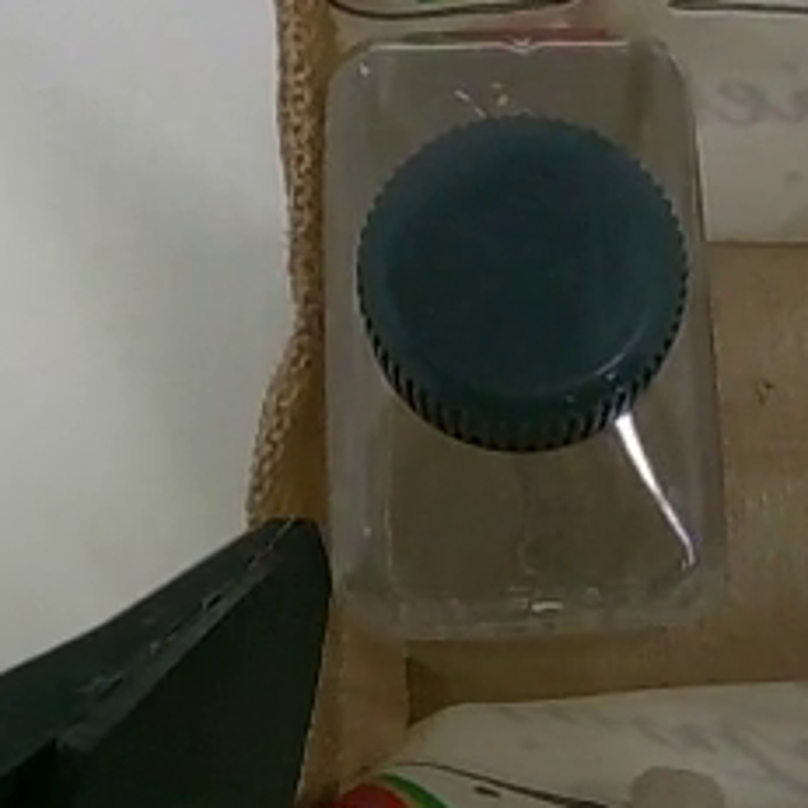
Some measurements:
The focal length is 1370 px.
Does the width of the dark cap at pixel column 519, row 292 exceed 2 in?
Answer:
no
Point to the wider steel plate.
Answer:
no wider steel plate visible
